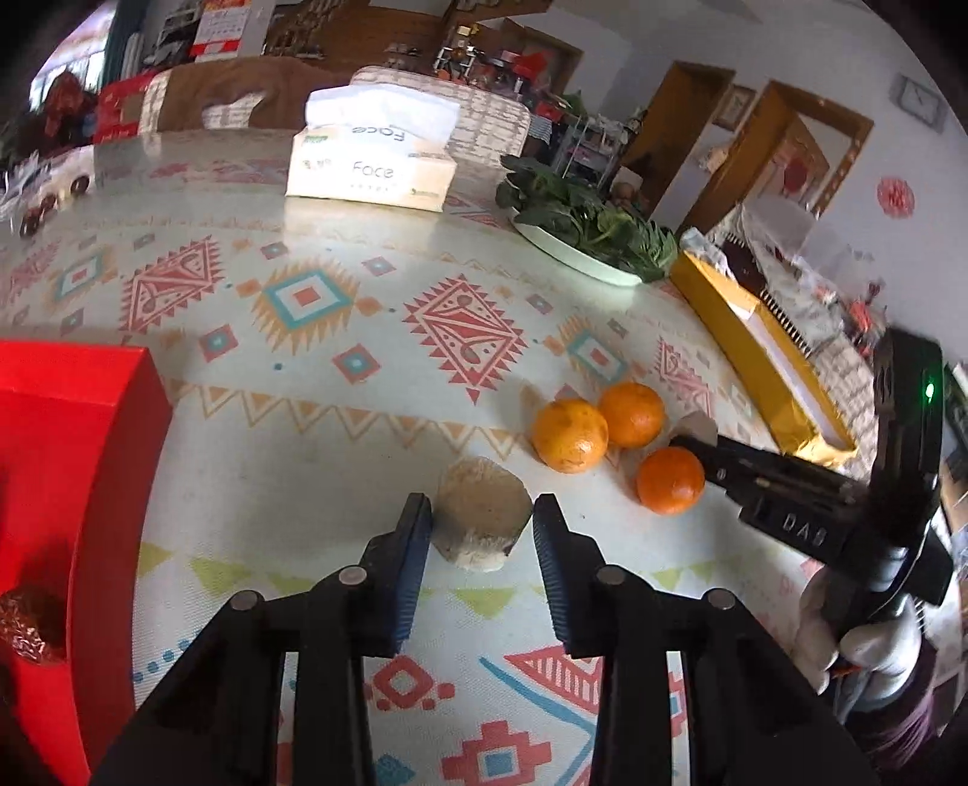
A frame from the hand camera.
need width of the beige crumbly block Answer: It's about 30 millimeters across.
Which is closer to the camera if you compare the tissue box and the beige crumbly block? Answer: The beige crumbly block, by the look of it.
